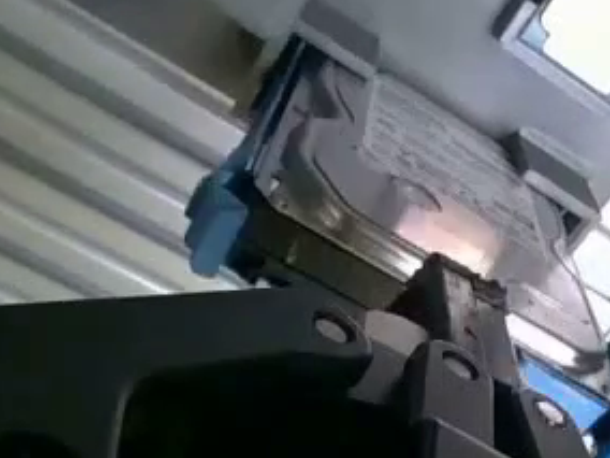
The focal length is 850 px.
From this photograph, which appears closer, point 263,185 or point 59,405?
point 59,405

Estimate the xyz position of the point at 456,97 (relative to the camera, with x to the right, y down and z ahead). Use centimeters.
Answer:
(5.6, -4.8, 31.6)

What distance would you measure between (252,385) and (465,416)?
0.028m

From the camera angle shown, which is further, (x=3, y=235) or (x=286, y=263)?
(x=3, y=235)

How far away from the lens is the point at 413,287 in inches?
6.45

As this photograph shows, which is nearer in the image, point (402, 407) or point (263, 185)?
point (402, 407)

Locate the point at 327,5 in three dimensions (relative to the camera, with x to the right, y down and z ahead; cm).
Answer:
(0.9, -7.7, 31.0)

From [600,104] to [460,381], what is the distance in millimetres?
218

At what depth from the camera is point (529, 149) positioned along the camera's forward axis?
30.9cm

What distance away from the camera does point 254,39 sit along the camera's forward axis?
0.328m

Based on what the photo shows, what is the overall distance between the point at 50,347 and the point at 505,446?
0.206 feet

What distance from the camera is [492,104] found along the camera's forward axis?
0.316m

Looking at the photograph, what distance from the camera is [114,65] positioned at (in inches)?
13.57

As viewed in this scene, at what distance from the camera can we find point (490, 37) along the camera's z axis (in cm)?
30.6

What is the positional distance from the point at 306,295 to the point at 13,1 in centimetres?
26.2

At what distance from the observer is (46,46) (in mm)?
346

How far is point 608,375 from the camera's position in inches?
7.71

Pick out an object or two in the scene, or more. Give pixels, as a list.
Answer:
- flat silver-grey disk (426, 203)
